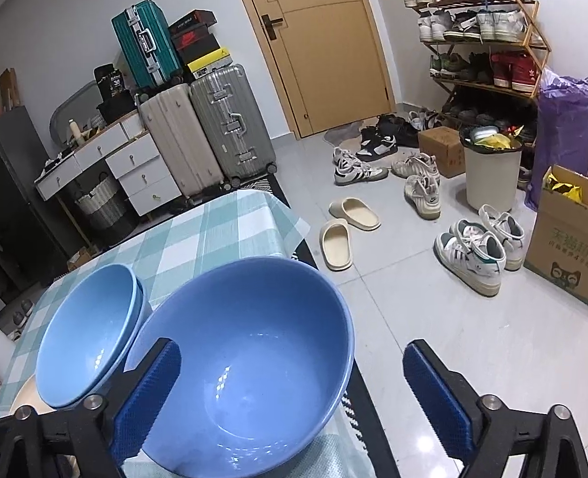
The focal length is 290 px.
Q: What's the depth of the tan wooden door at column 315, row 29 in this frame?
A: About 2.000 m.
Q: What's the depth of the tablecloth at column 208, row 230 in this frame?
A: About 0.549 m.
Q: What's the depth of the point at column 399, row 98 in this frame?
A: About 2.468 m.
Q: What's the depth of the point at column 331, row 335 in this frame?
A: About 0.207 m.
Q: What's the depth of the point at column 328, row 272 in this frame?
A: About 1.083 m.
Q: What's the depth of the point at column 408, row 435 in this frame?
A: About 0.540 m.
